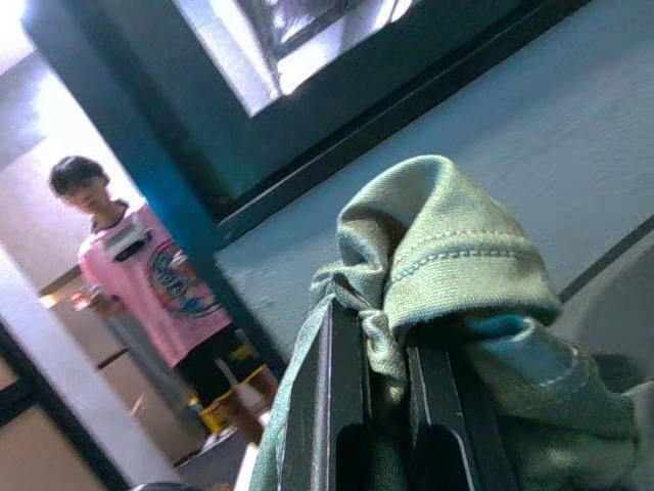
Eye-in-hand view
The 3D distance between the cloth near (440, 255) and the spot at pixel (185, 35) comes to 0.42 meters.
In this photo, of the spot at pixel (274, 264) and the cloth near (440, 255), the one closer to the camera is the cloth near (440, 255).
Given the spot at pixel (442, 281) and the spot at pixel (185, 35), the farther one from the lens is the spot at pixel (185, 35).
